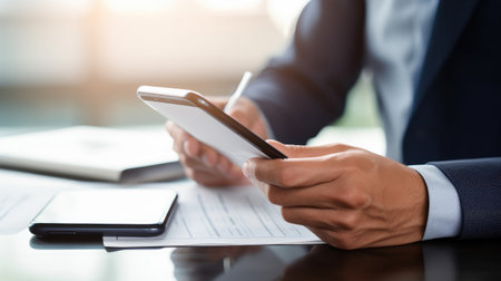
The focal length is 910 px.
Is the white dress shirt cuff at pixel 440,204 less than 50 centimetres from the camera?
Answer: no
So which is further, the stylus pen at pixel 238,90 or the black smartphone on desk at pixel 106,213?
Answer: The stylus pen.
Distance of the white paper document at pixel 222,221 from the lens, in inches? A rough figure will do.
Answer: Maybe 35 inches.
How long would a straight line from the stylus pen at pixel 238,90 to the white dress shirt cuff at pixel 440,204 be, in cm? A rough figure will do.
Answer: Around 28 centimetres.
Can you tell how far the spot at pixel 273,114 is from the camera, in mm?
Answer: Somewhere near 1229 millimetres.
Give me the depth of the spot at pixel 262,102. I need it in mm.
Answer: The depth is 1229 millimetres.
